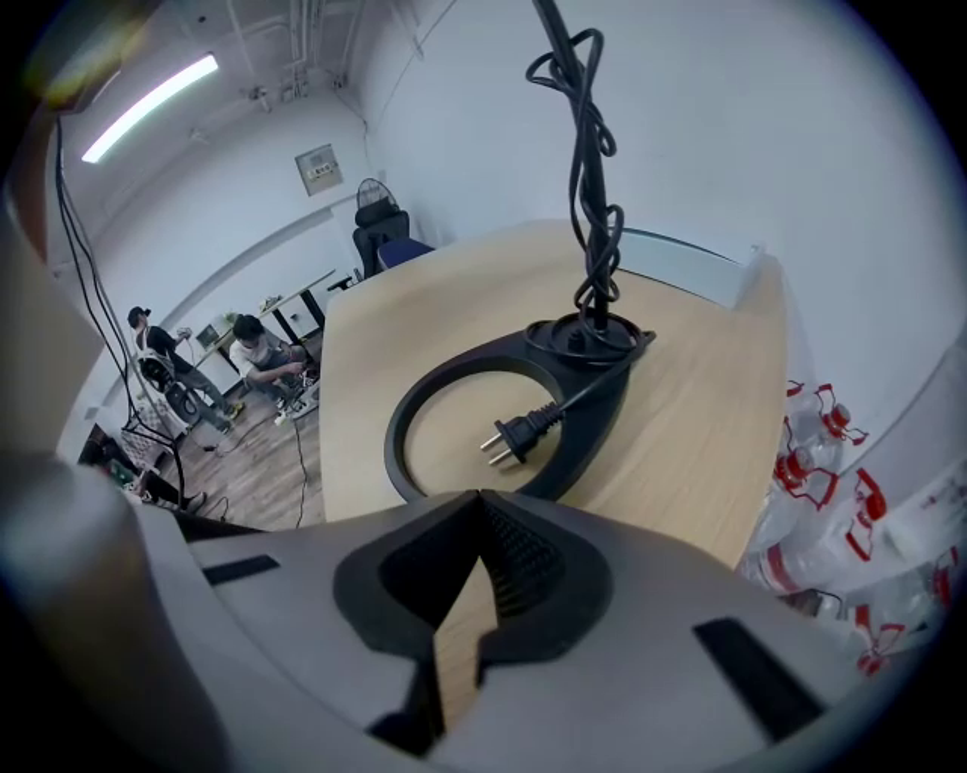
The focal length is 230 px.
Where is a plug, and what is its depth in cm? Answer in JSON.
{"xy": [522, 434], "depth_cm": 13.5}
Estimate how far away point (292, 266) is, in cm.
216.5
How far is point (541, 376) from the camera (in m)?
0.18
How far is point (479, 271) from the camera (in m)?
0.46
